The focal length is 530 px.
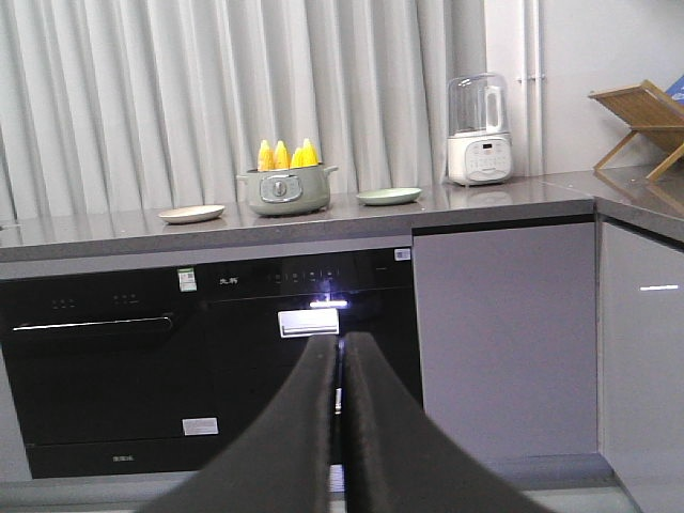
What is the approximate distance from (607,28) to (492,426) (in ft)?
4.505

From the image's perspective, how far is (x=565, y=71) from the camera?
1.852 m

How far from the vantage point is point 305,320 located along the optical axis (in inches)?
56.97

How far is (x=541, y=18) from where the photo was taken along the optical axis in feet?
5.961

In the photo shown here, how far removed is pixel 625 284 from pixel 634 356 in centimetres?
16.3

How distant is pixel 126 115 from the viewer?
6.600 feet

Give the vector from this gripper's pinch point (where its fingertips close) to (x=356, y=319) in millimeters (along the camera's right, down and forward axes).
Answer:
(41, 186, 1318)

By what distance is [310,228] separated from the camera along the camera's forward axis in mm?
1379

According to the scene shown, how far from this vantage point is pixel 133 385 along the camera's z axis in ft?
4.956

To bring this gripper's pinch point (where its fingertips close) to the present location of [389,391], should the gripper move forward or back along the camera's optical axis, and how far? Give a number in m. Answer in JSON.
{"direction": "back", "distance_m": 0.031}

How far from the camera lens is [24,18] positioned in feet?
6.382

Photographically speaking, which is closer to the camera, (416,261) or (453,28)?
(416,261)

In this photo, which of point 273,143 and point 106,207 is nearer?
point 273,143

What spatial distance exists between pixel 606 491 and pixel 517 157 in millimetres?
1092

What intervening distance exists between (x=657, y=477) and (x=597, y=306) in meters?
0.409

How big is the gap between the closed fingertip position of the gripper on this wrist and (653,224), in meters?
1.129

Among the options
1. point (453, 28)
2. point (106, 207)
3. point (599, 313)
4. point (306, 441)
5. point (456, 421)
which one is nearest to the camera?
point (306, 441)

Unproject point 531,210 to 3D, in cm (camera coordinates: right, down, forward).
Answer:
(47.6, -7.5, 133.1)

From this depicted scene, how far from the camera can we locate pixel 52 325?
1.478 metres

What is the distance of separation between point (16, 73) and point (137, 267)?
113.5 centimetres

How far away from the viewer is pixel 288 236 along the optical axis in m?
1.388

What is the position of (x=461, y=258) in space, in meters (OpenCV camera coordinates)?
(0.311, 0.048, 1.376)

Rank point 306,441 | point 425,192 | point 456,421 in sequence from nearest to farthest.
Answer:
point 306,441
point 456,421
point 425,192

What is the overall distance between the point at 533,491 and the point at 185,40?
1850 mm

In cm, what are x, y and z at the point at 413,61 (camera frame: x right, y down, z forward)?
(25.0, -62.4, 185.7)

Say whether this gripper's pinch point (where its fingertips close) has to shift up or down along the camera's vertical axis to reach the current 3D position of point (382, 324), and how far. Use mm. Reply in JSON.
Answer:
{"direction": "down", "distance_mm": 200}
